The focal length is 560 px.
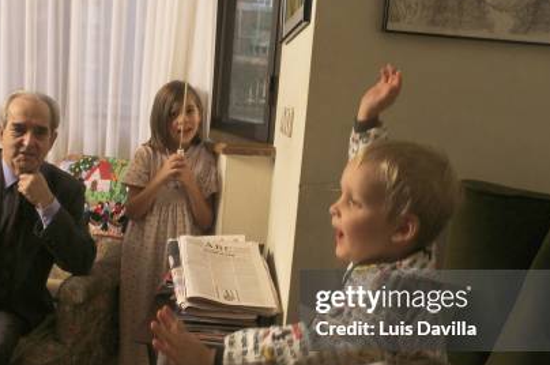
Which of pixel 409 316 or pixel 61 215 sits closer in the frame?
pixel 409 316

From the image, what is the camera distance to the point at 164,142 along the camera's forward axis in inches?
89.3

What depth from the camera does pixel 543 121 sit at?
1413mm

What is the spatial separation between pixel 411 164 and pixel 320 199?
520 millimetres

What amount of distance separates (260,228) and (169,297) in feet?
2.22

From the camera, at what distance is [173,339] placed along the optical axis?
31.9 inches

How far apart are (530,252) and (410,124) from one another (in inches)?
16.6

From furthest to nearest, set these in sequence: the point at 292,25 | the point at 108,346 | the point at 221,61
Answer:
the point at 221,61, the point at 108,346, the point at 292,25

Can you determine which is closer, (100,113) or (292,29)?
(292,29)

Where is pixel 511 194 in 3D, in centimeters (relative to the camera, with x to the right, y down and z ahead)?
(45, 2, 113)

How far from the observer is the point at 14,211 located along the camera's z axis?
171 cm

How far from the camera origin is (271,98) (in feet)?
6.79

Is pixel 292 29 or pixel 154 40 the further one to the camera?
pixel 154 40

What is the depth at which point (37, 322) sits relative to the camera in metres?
1.77

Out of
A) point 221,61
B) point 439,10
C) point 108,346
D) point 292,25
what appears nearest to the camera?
point 439,10

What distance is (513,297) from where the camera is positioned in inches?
43.1

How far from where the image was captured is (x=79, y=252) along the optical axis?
1.77 m

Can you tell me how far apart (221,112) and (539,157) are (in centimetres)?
146

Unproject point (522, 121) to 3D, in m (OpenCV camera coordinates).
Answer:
(0.58, -0.14, 1.41)

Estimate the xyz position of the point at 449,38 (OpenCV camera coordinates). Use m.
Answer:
(0.40, -0.33, 1.37)

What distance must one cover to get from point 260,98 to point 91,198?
2.92 feet

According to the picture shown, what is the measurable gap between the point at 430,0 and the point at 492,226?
540 mm

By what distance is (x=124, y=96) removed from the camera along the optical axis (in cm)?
271
